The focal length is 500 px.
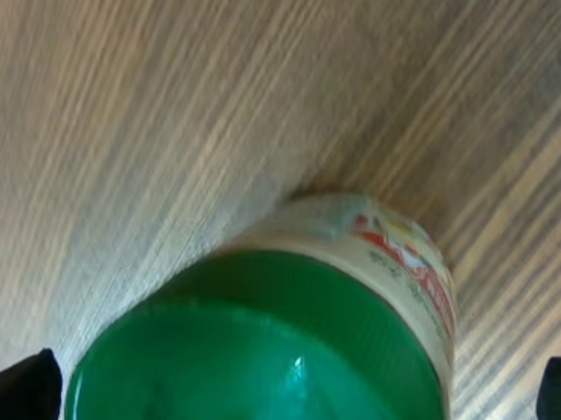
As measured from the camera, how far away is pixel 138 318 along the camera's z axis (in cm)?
8.1

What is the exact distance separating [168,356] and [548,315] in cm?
10.9

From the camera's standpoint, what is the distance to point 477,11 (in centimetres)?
12.6

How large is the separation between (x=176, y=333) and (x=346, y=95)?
9.1cm

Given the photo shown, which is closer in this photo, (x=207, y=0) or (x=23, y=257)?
(x=207, y=0)

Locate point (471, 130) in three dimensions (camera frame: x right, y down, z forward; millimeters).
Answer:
(53, -22, 134)

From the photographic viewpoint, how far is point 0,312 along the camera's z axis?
219 millimetres

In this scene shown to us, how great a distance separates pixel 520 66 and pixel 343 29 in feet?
0.16

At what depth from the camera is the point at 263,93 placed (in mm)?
153

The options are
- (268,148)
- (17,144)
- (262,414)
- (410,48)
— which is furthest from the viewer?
(17,144)

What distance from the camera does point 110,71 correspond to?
0.561 feet

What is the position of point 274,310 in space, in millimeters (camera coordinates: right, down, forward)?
(-1, 15, 76)

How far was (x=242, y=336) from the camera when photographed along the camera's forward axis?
0.248ft

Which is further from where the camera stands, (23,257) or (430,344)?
(23,257)

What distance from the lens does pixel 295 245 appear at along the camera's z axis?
0.10 metres

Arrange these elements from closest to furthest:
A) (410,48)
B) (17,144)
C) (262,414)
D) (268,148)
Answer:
(262,414) < (410,48) < (268,148) < (17,144)

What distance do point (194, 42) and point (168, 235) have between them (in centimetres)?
6.7

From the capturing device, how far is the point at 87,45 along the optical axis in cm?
17.2

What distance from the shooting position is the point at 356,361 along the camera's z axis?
74 mm

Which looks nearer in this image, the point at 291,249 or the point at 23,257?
the point at 291,249

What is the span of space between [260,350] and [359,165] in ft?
0.28

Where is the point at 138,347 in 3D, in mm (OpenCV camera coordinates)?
(-23, 22, 82)
